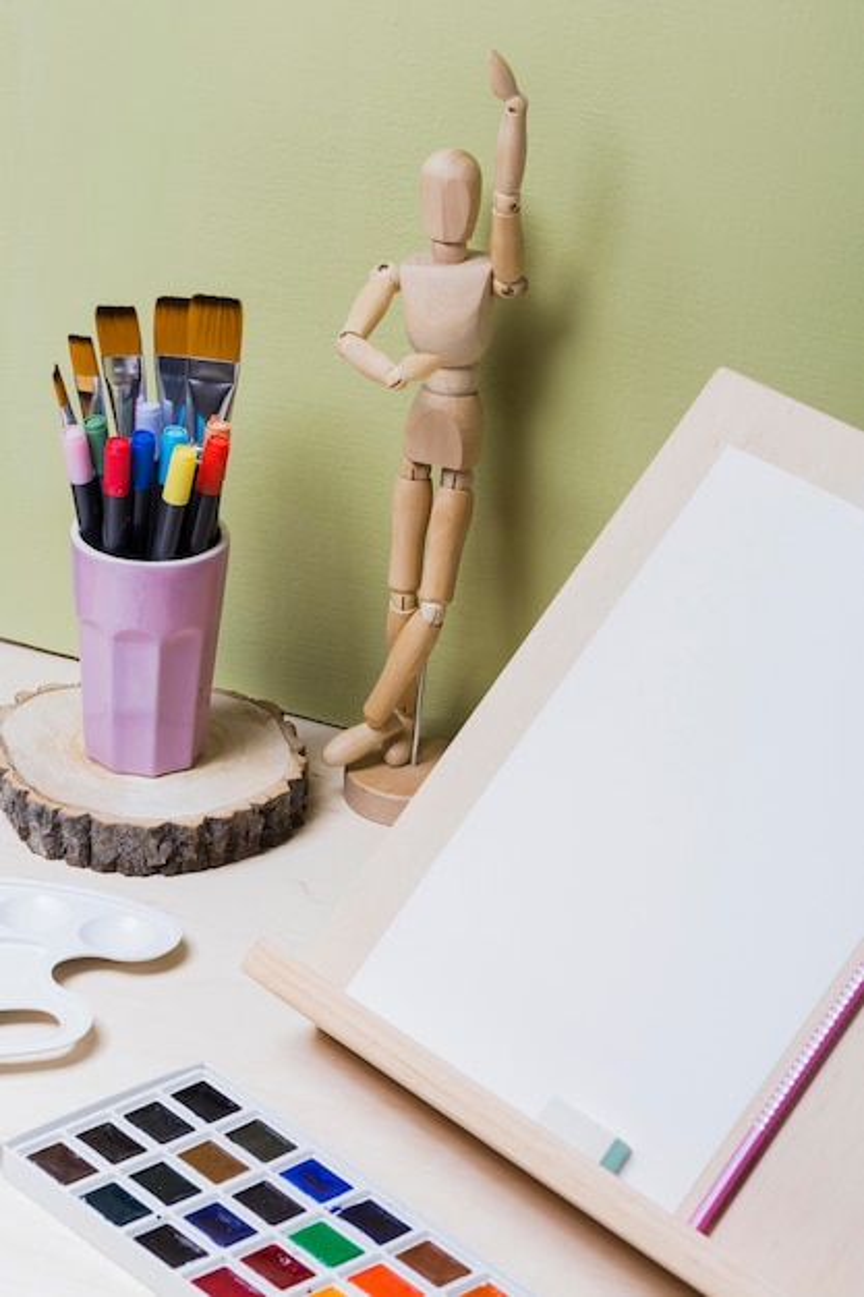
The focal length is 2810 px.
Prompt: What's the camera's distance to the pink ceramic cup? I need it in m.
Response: 1.28 m

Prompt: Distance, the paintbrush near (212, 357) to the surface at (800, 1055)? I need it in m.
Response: 0.43 m

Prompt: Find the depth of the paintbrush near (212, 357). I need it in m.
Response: 1.27 m

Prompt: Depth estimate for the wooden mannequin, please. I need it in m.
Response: 1.28 m

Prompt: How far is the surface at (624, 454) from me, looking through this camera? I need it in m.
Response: 1.32 m

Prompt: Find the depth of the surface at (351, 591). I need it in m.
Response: 1.41 m

